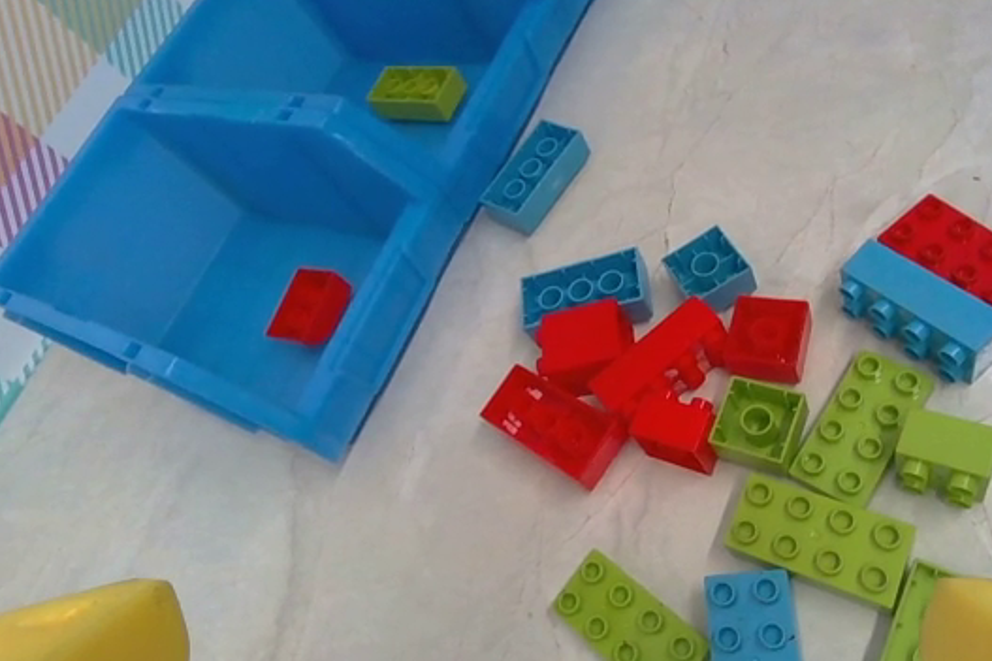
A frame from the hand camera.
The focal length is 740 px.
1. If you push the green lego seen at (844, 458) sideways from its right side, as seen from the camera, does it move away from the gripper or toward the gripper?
toward the gripper
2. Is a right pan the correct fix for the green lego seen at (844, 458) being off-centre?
yes
